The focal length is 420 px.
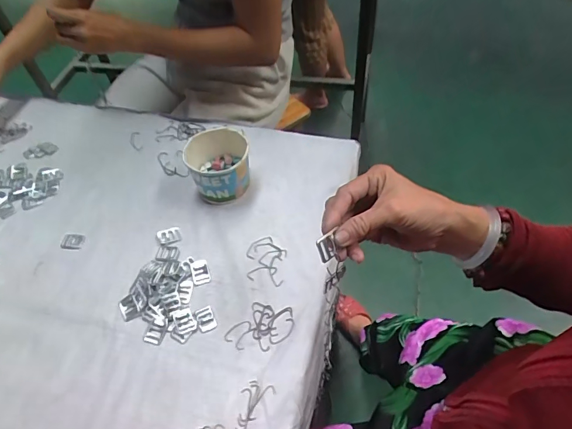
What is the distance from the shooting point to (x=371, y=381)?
120.9 centimetres

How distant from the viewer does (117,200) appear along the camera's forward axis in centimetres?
63.2

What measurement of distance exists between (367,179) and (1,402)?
18.58 inches

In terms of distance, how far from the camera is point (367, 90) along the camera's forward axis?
6.516 ft

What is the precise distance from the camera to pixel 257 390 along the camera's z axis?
45.7cm

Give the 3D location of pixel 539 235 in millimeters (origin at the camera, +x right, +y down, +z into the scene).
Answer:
(235, 19, 385)

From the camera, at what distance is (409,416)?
527mm

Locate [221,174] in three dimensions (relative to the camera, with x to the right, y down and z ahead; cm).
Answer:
(-8.7, -5.4, 56.3)

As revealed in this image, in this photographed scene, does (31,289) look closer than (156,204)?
Yes

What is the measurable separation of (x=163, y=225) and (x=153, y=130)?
7.55 inches

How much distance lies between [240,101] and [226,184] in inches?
12.75

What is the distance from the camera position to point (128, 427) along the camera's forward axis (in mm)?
443

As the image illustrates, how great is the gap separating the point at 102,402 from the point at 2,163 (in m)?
0.46

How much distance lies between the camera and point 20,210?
62.6 centimetres

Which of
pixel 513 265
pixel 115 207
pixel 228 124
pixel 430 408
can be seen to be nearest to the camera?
pixel 513 265

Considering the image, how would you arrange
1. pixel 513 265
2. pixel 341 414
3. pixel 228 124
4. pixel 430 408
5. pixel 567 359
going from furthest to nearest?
pixel 341 414, pixel 228 124, pixel 430 408, pixel 513 265, pixel 567 359

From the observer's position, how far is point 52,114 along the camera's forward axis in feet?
2.40

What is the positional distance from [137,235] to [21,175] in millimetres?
231

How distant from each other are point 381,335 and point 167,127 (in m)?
0.55

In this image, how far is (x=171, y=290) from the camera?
523 mm

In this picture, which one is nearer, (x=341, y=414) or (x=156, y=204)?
(x=156, y=204)

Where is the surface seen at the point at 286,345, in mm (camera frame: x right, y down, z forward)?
(0, 153, 485)

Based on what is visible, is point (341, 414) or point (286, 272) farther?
point (341, 414)
